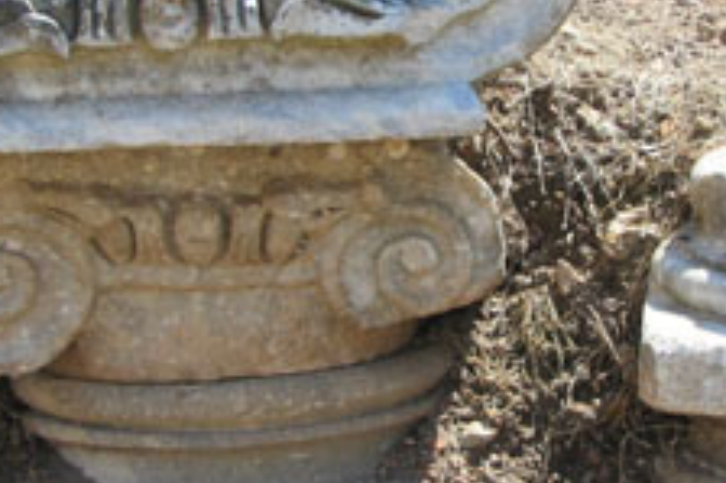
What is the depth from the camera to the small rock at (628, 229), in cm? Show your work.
Opposite edges: (601, 247), (662, 224)
Real span across the line of sight ≈ 13.8 cm
Span in the image = √((662 - 601)² + (247 - 224)²) = 65 px
Focal length ≈ 1740 px
Depth = focal length · real span / span in the image = 1740 · 13.8 / 65 = 369.4 cm
